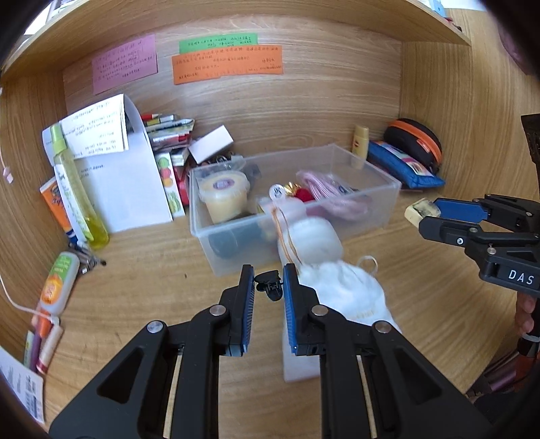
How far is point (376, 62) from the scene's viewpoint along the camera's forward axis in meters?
0.332

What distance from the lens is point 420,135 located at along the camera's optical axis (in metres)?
0.317

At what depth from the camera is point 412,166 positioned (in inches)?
12.56

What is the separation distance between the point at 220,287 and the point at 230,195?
108mm

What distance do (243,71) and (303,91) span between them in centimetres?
12.7

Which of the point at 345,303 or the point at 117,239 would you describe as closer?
the point at 345,303

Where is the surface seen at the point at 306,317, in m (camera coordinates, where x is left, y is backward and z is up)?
(-0.014, -0.073, -0.038)

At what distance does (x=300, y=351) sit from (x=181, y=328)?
4.5 centimetres

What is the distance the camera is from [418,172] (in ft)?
1.017

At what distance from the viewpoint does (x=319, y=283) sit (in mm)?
152

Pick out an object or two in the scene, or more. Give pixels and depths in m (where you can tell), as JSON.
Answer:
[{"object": "small black hair clip", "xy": [269, 284], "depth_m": 0.115}, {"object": "white drawstring pouch", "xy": [341, 287], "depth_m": 0.147}, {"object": "tape roll", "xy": [224, 189], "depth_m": 0.254}, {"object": "clear plastic box", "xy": [391, 189]}, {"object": "yellow bottle", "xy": [76, 192]}, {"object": "eraser", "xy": [420, 209], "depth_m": 0.142}]

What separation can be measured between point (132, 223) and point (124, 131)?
0.573 ft

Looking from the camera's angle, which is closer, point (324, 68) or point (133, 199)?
point (133, 199)

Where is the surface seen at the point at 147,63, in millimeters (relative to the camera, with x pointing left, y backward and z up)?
(223, -249, 284)

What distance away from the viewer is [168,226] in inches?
11.95

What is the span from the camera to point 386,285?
0.651 feet

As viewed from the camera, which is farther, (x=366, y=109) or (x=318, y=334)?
(x=366, y=109)

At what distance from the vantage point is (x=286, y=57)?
31.0 cm
